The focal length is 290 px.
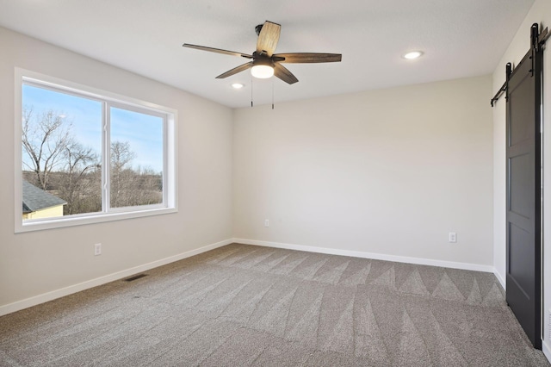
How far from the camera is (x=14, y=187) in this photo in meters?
2.67

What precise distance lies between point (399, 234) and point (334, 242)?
3.32 ft

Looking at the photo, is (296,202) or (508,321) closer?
(508,321)

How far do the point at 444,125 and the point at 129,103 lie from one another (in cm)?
426

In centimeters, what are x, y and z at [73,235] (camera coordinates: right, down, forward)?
(-218, 56, 311)

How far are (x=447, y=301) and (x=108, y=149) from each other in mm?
4162

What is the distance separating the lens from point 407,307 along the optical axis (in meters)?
2.73

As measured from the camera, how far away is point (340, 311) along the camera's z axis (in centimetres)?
267

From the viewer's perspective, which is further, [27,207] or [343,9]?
[27,207]

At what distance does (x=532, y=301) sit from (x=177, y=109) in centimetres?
453

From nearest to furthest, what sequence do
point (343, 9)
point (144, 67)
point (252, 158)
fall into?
point (343, 9), point (144, 67), point (252, 158)

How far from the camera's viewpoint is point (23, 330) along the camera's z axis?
2316 mm

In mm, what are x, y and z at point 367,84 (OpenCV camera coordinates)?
(1335, -1436, 4195)

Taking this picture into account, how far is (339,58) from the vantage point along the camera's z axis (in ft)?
8.04

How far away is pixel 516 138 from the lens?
2.56 m

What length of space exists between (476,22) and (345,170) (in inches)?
99.5

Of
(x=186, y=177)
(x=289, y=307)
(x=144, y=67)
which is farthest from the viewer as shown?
(x=186, y=177)

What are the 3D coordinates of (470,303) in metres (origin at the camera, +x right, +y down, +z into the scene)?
(1.91, 1.17, 2.82)

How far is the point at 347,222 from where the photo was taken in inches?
183

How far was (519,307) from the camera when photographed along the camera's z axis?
2.41 metres

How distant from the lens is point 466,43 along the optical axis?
289cm

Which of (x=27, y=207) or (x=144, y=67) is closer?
(x=27, y=207)

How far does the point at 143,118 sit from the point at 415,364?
13.5 ft
